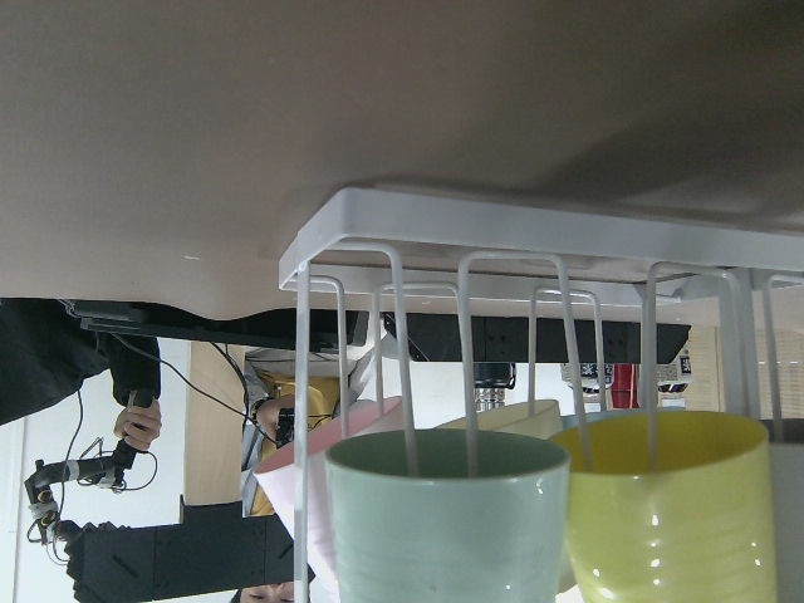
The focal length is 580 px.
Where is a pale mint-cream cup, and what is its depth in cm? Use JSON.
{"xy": [436, 537], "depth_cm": 14.6}
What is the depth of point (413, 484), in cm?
14.7
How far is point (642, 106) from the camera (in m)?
0.118
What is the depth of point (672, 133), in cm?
13.2
